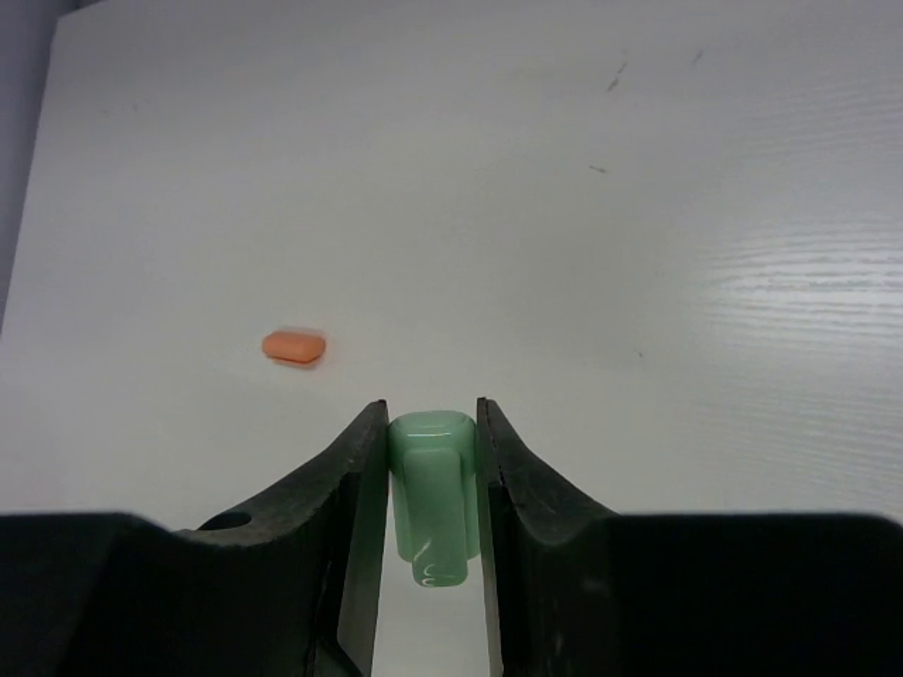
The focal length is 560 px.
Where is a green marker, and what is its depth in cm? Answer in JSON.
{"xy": [431, 443], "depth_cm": 14.3}
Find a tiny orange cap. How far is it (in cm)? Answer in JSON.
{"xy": [292, 346], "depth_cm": 37.8}
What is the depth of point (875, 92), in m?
0.259
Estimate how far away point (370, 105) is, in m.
0.402
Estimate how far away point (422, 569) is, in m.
0.152
